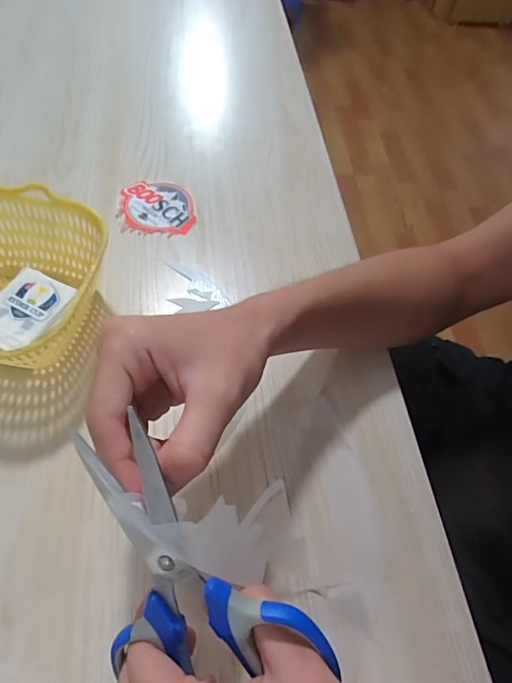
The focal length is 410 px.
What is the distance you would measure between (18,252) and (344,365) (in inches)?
13.42

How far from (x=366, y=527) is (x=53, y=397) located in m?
0.281

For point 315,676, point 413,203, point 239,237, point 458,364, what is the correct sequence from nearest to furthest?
point 315,676 → point 239,237 → point 458,364 → point 413,203

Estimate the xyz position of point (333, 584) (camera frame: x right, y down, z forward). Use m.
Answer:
(0.056, 0.176, 0.288)

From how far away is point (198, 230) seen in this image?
0.472 meters

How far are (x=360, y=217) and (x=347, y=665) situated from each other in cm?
175.4

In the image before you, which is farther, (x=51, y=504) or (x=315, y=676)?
(x=51, y=504)

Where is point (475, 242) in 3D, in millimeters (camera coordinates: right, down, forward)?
(187, -83, 368)

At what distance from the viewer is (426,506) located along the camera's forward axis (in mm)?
325

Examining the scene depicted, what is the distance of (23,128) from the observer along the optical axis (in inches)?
22.22

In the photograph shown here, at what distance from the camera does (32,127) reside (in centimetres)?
56.2

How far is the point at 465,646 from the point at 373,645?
2.79 inches

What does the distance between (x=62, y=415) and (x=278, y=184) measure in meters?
0.373

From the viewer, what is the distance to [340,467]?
334 millimetres

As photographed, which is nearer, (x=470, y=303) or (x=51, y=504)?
(x=51, y=504)

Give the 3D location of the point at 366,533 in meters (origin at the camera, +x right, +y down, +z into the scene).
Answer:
(0.084, 0.147, 0.308)

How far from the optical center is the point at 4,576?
0.904ft

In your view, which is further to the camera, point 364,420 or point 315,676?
point 364,420

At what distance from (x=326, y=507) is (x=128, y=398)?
0.642ft

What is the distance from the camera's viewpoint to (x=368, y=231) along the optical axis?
1.826 metres

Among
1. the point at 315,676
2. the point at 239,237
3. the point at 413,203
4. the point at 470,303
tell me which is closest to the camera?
the point at 315,676

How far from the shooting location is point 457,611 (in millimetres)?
297

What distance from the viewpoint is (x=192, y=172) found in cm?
52.5
